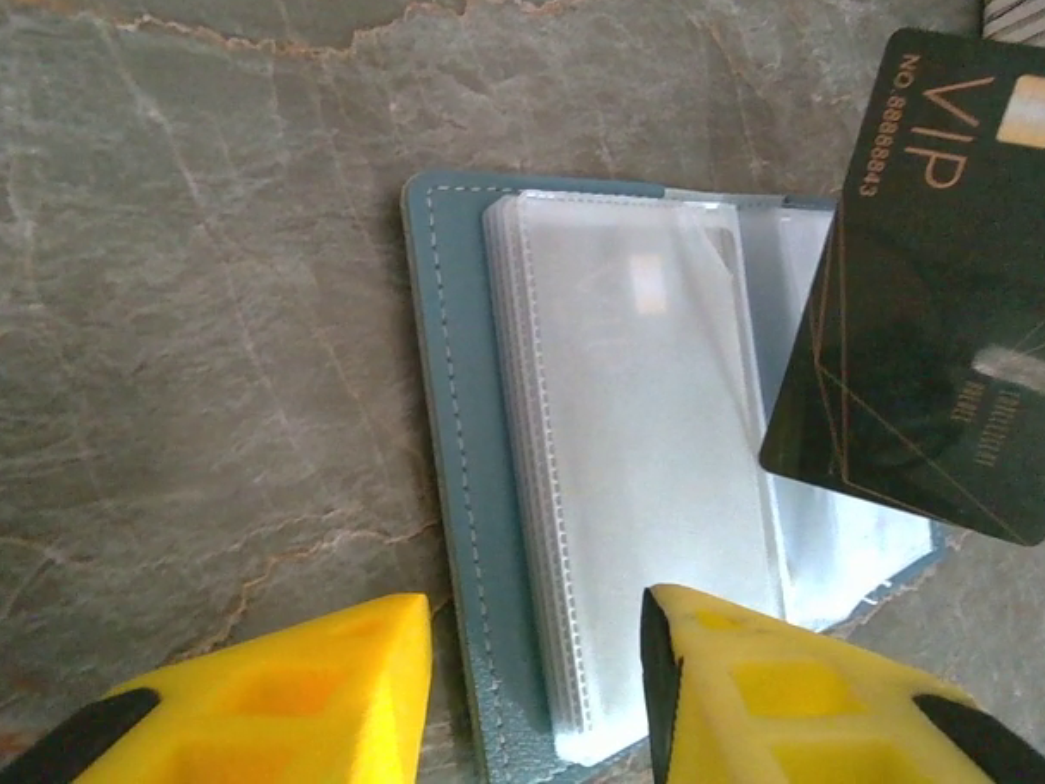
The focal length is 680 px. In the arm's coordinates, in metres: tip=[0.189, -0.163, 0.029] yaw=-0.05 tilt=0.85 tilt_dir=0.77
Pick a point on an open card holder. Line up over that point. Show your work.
Open card holder: pixel (443, 474)
Spot straight below the gripper: (477, 605)
Error right in the image ≈ -0.005 m
Error up in the image ≈ 0.020 m
Image right, in the arm's axes = (cos(yaw), sin(yaw)) = (cos(-0.05), sin(-0.05)) = (0.999, -0.050)
Image up, in the arm's axes = (-sin(yaw), cos(yaw)) = (0.050, 0.999)
Move = error right × image right + error up × image up = -0.005 × (0.999, -0.050) + 0.020 × (0.050, 0.999) = (-0.004, 0.020) m
New position = tip + move = (0.189, -0.163) + (-0.004, 0.020) = (0.185, -0.143) m
Distance to move = √((-0.004)² + 0.020²) = 0.02040 m
Lined up already (within 0.02 m)? 0.02040 ≥ 0.02, so no
